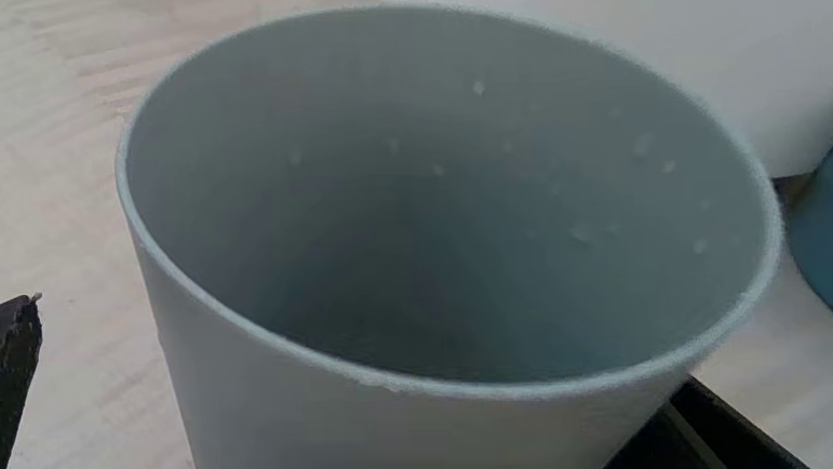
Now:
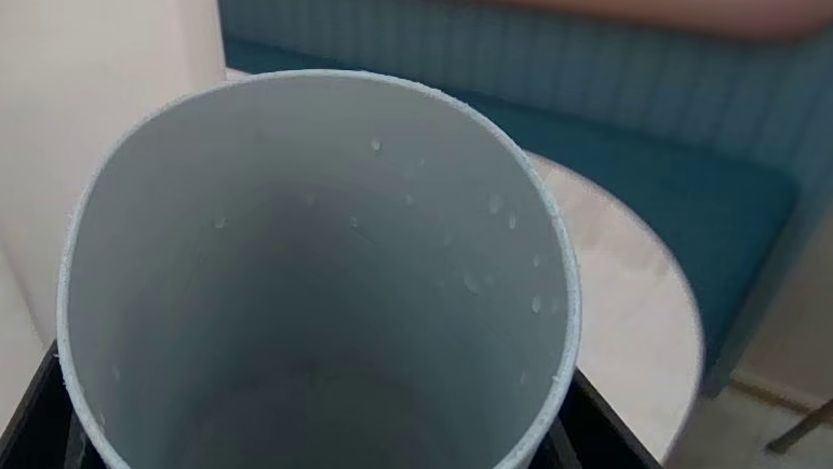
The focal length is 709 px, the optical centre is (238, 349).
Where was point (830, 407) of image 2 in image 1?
out of view
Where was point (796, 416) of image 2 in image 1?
out of view
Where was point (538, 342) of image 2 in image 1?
on the gripper
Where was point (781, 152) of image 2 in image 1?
out of view
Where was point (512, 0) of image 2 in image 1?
out of view
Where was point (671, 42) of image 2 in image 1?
out of view
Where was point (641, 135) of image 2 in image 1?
out of view
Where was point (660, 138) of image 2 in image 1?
out of view
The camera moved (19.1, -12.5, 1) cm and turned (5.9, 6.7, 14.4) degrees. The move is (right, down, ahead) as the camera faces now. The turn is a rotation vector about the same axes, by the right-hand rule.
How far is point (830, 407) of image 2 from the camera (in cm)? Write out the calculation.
Match in image 1: out of view, so can't triangulate
Depth by eye ≈ 105.5 cm
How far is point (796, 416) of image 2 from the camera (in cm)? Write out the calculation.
Match in image 1: out of view, so can't triangulate
Depth by eye ≈ 113.2 cm
